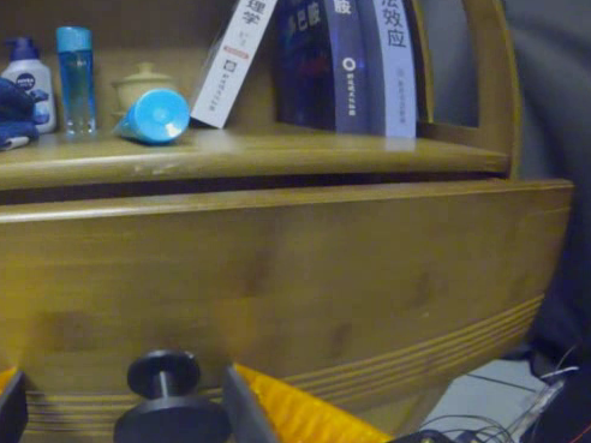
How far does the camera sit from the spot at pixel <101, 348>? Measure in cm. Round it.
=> Roughly 13 centimeters
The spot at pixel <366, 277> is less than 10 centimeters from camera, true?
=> No
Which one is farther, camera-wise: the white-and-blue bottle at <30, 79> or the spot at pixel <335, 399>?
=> The white-and-blue bottle at <30, 79>
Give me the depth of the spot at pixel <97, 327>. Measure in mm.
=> Roughly 123 millimeters
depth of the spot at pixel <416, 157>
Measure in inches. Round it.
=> Roughly 9 inches
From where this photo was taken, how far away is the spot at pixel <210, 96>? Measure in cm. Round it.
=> Roughly 34 centimeters
